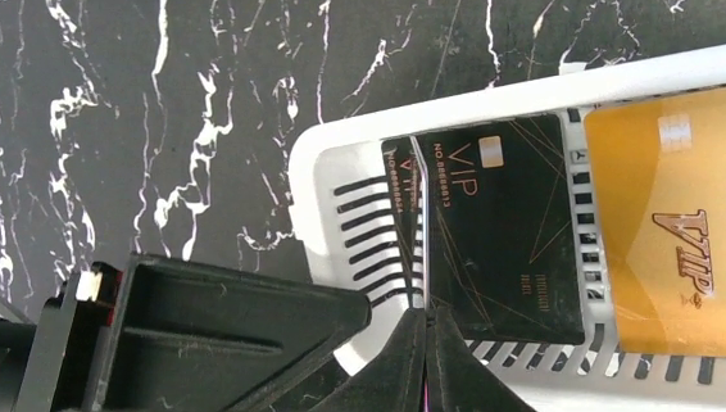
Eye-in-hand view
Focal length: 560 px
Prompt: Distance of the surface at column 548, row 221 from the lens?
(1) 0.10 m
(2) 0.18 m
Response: (2)

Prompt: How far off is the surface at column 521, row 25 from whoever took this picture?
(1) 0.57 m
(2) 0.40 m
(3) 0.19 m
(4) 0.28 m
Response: (3)

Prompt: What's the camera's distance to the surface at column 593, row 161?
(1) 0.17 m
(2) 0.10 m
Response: (1)

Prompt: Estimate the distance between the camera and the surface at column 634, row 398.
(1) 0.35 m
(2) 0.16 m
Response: (2)

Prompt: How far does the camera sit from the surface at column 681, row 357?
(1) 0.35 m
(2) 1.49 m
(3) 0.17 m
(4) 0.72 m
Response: (3)

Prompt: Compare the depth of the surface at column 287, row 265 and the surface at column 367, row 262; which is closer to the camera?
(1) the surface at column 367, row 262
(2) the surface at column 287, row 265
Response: (1)

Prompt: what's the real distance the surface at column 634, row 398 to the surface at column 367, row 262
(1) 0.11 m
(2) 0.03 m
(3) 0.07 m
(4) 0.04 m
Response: (1)

